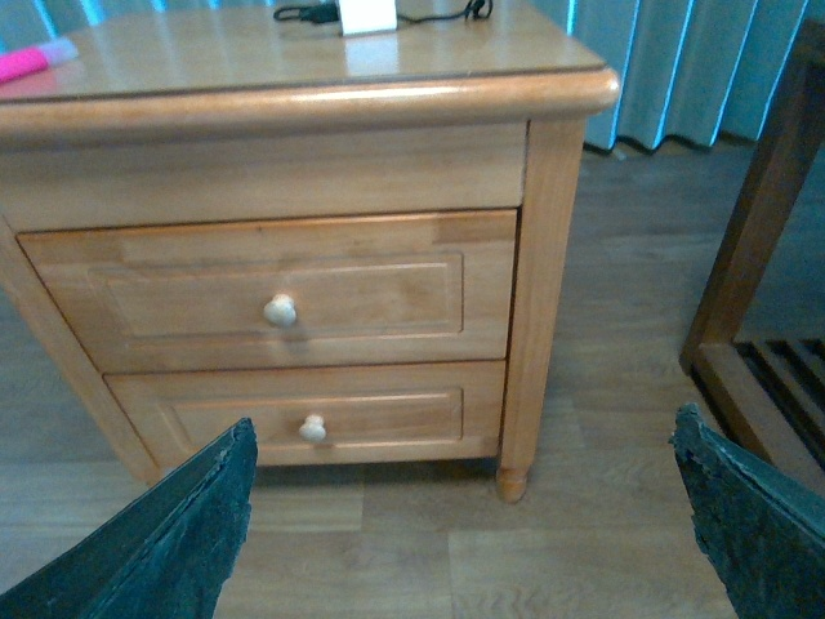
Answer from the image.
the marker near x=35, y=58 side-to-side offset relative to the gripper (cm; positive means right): -29
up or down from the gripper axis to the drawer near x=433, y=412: down
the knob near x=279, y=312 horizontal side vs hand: left
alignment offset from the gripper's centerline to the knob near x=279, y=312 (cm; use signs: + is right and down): (-12, 13)
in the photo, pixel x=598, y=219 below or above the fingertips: above
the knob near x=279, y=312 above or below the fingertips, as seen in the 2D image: above
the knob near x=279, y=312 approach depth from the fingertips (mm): 279
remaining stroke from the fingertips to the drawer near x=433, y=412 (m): 0.31
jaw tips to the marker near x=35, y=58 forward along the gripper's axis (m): 0.34
